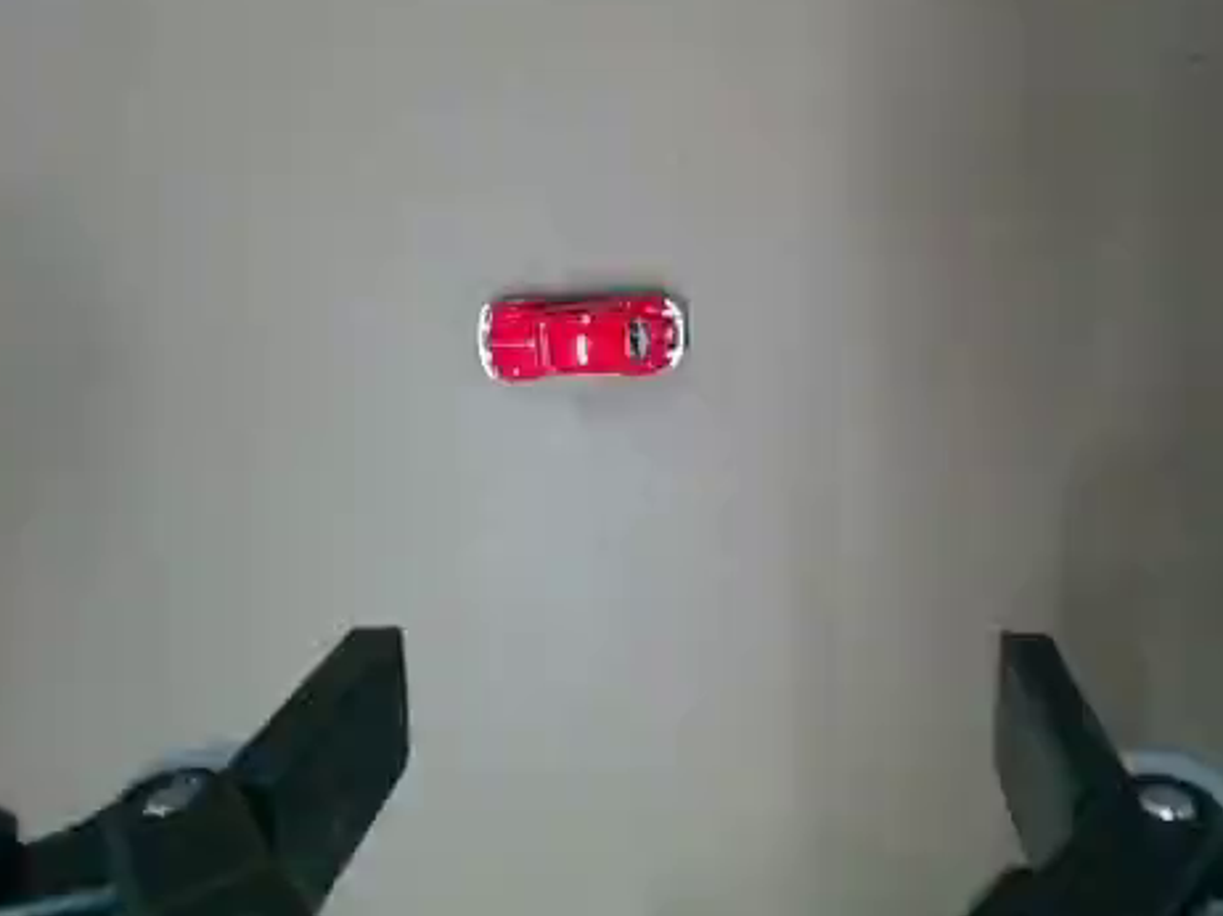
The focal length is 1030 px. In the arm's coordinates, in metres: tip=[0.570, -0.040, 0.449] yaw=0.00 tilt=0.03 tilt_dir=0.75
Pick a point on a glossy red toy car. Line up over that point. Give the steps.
Glossy red toy car: pixel (626, 334)
Where the gripper would land: (743, 321)
Offset right in the picture ≈ -0.065 m
Offset up in the picture ≈ -0.005 m
Picture right, in the arm's axes = (cos(yaw), sin(yaw)) = (cos(0.00), sin(0.00)) = (1.000, 0.000)
Picture up, in the arm's axes = (-sin(yaw), cos(yaw)) = (0.000, 1.000)
Move = offset right × picture right + offset up × picture up = -0.065 × (1.000, 0.000) + (-0.005) × (0.000, 1.000) = (-0.065, -0.005) m
New position = tip + move = (0.570, -0.040) + (-0.065, -0.005) = (0.505, -0.045) m
Length of the move = √((-0.065)² + (-0.005)²) = 0.065 m
Already lined up (within 0.02 m)? 0.065 ≥ 0.02, so no
